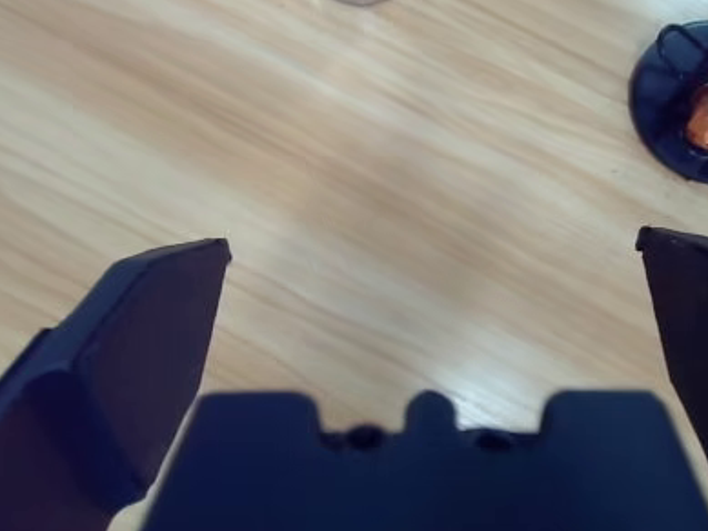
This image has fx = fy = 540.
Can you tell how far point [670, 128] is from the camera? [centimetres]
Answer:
Point [670, 128] sits about 31 centimetres away.
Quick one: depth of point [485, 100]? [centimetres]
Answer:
34 centimetres or so.
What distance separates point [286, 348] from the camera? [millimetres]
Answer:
Estimated at 325 millimetres.
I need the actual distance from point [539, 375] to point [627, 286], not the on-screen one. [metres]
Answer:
~0.08 metres
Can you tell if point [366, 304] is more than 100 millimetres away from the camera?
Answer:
yes
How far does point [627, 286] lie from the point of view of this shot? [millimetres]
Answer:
310 millimetres.
